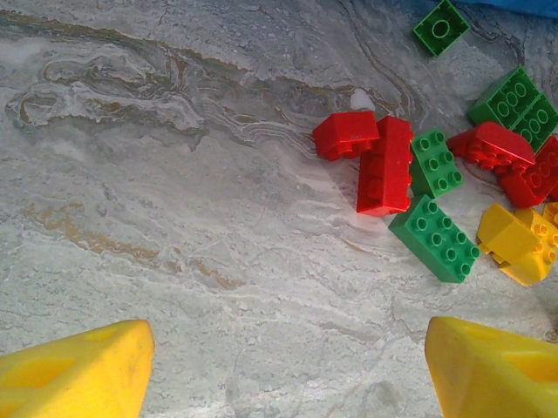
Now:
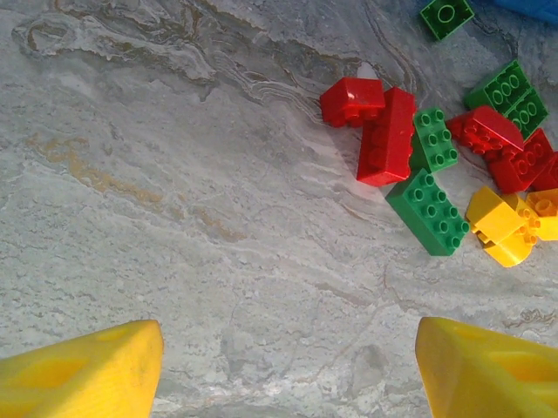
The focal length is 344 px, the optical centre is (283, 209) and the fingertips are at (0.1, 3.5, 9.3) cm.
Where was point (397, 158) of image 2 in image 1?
[395, 190]
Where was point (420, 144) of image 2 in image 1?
[421, 169]
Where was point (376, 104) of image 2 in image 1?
[369, 137]
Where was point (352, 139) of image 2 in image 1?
[350, 170]
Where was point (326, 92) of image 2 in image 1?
[318, 126]
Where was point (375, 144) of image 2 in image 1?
[373, 174]
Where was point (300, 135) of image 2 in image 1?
[294, 173]
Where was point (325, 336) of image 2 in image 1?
[333, 376]
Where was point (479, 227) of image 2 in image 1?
[491, 248]
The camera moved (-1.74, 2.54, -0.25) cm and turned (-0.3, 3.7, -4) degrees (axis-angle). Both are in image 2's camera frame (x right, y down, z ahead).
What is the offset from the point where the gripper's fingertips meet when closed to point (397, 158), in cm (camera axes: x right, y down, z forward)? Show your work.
In image 1: (395, 190)
Lens distortion: small
Corrected for the turn = (395, 190) rotated by (0.3, -3.7, 4) degrees = (372, 196)
Disparity in y = 196 − 158 = 38 px
Pixels from centre = 196 − 209 = -13 px
Depth = (focal length × move down − pixels from centre × move ahead) / disparity = (344 × 2.54 − (-13) × (-0.25)) / 38 = (873.76 − 3.25) / 38 = 870.51 / 38 = 22.9 cm
Right of the camera = (x − centre x) × depth / focal length = (397 − 283) × 22.9 / 344 = 7.6 cm
Down from the camera = (y − centre y) × depth / focal length = (158 − 209) × 22.9 / 344 = -3.4 cm
Offset = (right, down, depth) − fingertips = (7.6, -3.4, 22.9) − (0.1, 3.5, 9.3) = (7.5, -6.9, 13.6) cm
Is that point where the fingertips would close? no
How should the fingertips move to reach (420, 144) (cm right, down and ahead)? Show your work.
In image 1: (421, 169)
Lens distortion: small
Corrected for the turn = (421, 169) rotated by (0.3, -3.7, 4) degrees = (398, 177)
Disparity in y = 177 − 144 = 33 px
Pixels from centre = 177 − 209 = -32 px
Depth = (focal length × move down − pixels from centre × move ahead) / disparity = (344 × 2.54 − (-32) × (-0.25)) / 33 = (873.76 − 8) / 33 = 865.76 / 33 = 26.2 cm
Right of the camera ≈ 10.6 cm
Down from the camera ≈ -5.0 cm
Offset = (right, down, depth) − fingertips = (10.6, -5.0, 26.2) − (0.1, 3.5, 9.3) = (10.5, -8.5, 16.9) cm
Is that point where the fingertips would close? no
